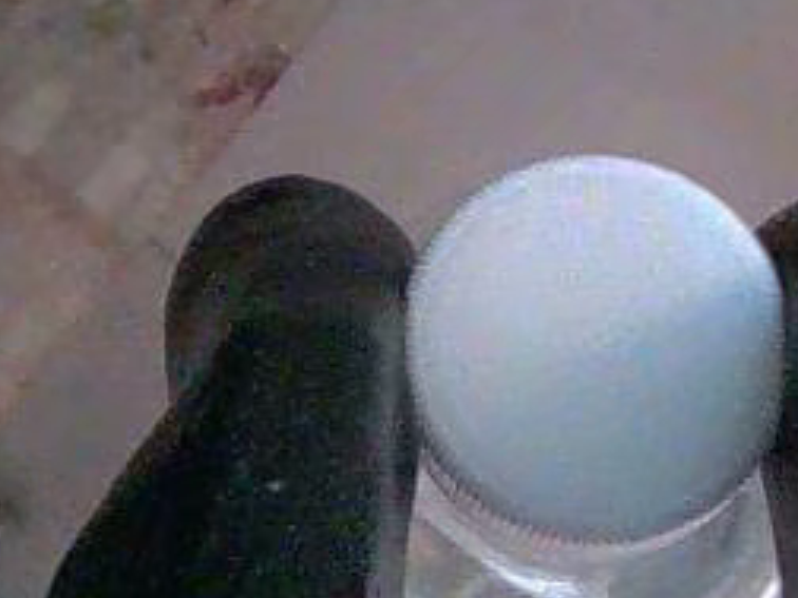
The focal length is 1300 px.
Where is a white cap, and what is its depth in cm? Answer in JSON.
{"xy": [596, 308], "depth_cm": 8.7}
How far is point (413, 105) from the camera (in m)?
0.657
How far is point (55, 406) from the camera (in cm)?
70.5
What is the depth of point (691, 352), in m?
0.087
